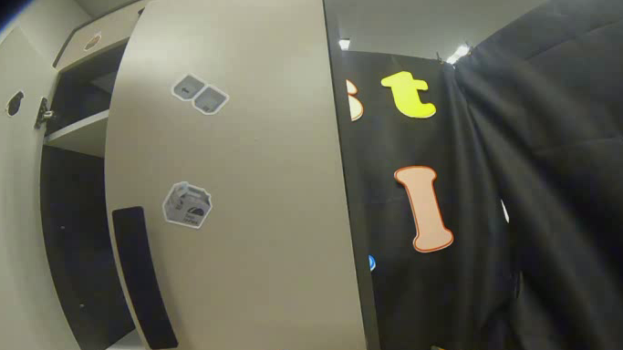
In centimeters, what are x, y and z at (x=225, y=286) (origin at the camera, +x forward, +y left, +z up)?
(25.6, 8.8, -11.8)

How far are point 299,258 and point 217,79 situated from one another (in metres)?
0.233

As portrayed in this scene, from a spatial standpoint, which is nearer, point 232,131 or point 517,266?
point 232,131

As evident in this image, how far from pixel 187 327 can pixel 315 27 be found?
1.380 ft

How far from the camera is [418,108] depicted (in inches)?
41.70

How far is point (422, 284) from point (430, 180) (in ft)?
1.277

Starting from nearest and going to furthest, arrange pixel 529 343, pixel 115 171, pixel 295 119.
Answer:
pixel 115 171
pixel 295 119
pixel 529 343

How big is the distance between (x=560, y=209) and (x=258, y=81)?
836mm

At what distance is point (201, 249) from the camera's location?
0.840 feet

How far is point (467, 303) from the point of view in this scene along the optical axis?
30.45 inches

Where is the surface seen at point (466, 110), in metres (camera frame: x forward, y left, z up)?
(1.061, -0.617, 0.332)

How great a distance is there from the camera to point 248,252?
269mm

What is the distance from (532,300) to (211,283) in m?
0.973

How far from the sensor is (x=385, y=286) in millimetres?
756

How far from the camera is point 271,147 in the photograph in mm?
295

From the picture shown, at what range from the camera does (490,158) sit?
0.922 m

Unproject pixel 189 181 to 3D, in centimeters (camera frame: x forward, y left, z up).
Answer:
(26.4, 11.8, -0.3)

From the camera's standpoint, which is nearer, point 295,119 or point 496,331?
point 295,119

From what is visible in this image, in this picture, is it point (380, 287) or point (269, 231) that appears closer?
point (269, 231)

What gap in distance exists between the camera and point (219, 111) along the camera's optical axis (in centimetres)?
28.5

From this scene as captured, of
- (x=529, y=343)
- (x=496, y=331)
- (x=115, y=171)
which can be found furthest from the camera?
(x=496, y=331)

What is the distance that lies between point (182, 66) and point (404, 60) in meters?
1.165

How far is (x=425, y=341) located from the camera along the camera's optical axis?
2.379 ft
